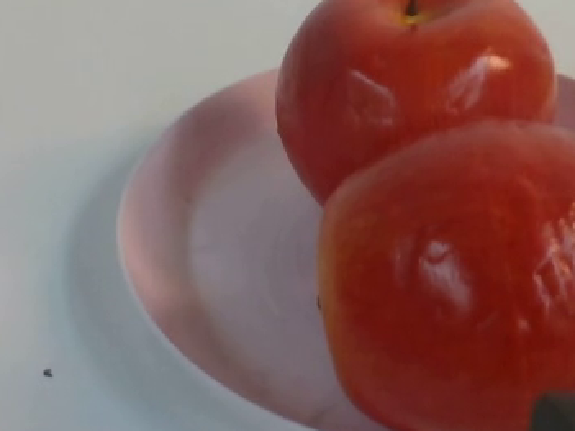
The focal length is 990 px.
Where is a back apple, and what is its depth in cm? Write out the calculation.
Pixel: (407, 54)
Endpoints: (277, 114), (531, 21)
Apparent span = sqrt((531 - 277)^2 + (114 - 21)^2) = 270 px
Real span ≈ 7.6 cm
Distance from the camera = focal length * real span / apparent span = 990 * 7.6 / 270 = 27.9 cm
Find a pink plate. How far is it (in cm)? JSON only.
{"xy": [218, 218], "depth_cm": 32.5}
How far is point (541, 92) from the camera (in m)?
0.271
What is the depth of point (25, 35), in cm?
41.8
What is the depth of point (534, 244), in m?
0.204
